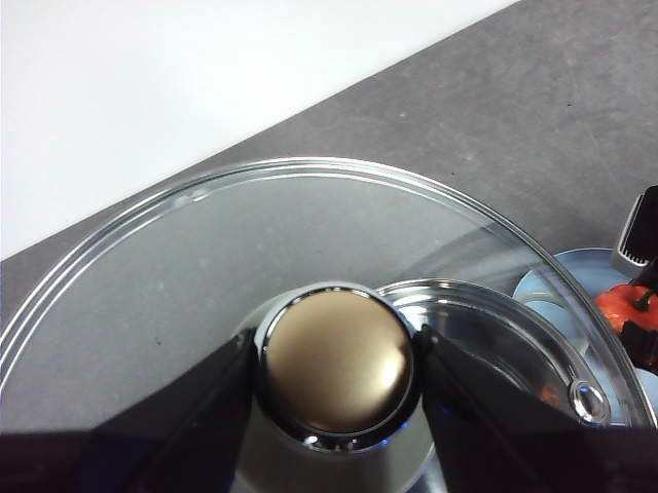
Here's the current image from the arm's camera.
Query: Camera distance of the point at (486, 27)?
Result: Roughly 34.6 in from the viewpoint.
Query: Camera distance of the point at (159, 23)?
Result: Roughly 23.8 in from the viewpoint.
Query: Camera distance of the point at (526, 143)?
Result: Roughly 26.9 in from the viewpoint.
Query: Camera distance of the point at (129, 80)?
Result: Roughly 24.7 in from the viewpoint.
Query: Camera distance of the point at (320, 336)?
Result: Roughly 4.5 in from the viewpoint.
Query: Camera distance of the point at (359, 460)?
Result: Roughly 4.9 in from the viewpoint.
